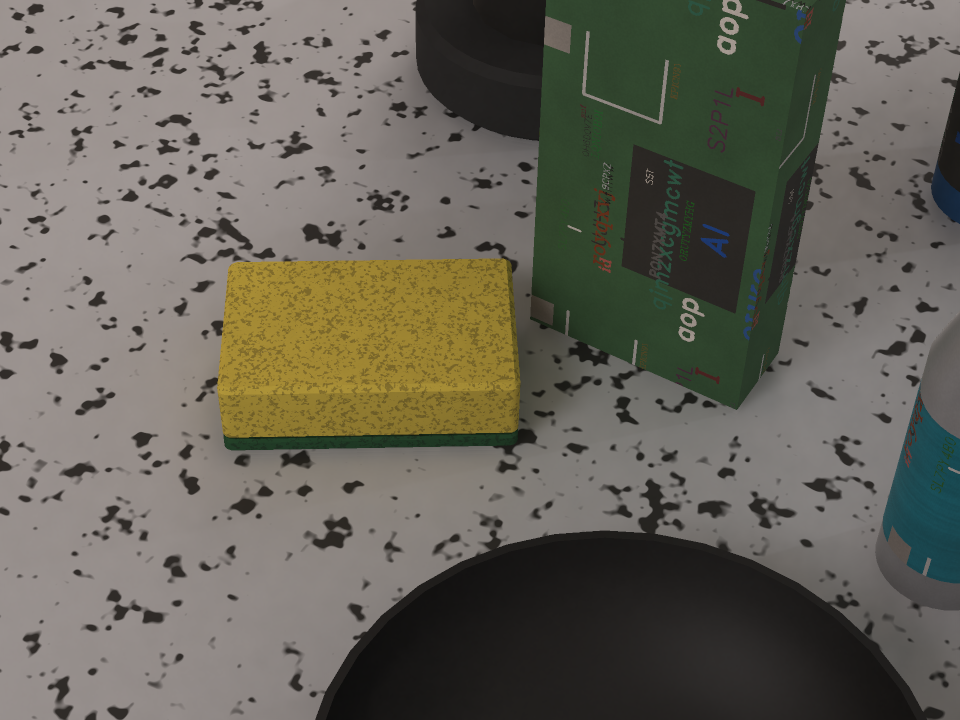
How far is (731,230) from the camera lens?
1.990 ft

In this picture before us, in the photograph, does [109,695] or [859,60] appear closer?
[109,695]

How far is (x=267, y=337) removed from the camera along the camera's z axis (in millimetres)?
639

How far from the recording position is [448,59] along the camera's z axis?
76.5 cm

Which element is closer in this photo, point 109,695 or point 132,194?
point 109,695

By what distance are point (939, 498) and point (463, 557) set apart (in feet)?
0.532

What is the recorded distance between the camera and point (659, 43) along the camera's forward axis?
0.574m

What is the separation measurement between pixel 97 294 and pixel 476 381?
0.173 metres

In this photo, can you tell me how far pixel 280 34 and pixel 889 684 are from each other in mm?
451

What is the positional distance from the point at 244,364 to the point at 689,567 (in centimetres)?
17.8

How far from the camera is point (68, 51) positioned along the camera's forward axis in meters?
0.818

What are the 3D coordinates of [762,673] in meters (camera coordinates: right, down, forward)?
(0.089, 0.099, 0.554)

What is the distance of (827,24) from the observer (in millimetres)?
561

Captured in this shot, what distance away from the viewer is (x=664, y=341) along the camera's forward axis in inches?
25.95

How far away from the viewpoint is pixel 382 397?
2.050ft

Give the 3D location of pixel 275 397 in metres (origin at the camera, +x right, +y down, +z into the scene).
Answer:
(-0.073, 0.013, 0.623)

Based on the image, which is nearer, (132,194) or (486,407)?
(486,407)
